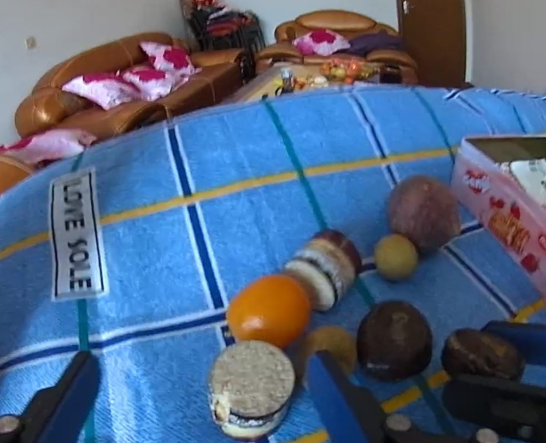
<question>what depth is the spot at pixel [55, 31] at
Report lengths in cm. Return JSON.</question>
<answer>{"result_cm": 189.4}</answer>
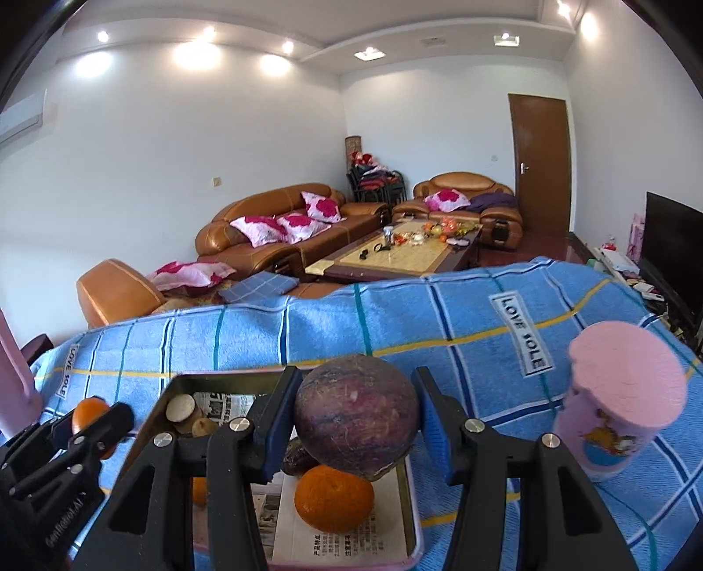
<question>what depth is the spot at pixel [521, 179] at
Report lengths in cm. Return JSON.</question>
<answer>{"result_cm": 299.5}</answer>
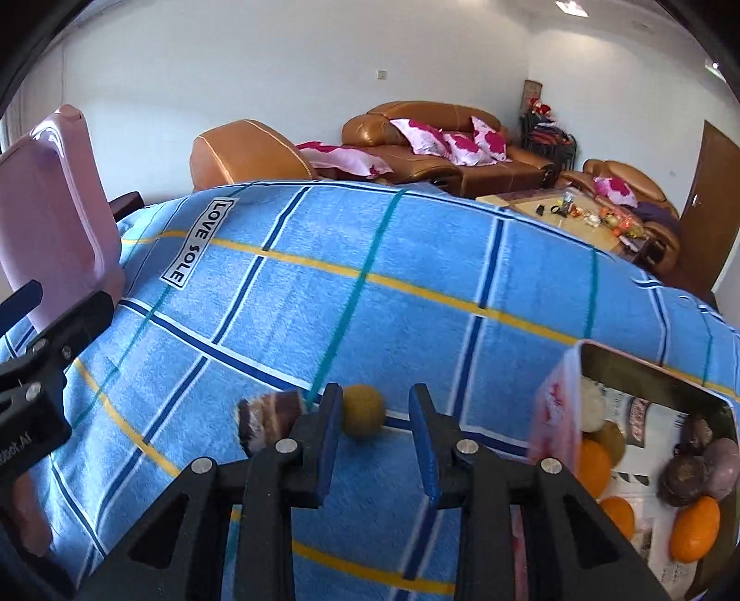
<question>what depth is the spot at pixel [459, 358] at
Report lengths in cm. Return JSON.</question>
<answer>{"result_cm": 16.4}</answer>
